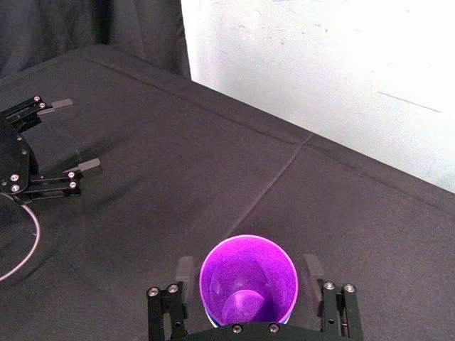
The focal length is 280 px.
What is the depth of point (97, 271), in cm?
29.8
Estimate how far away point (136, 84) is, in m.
0.550
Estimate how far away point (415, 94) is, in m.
0.549
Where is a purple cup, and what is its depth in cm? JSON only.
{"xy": [249, 284], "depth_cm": 25.8}
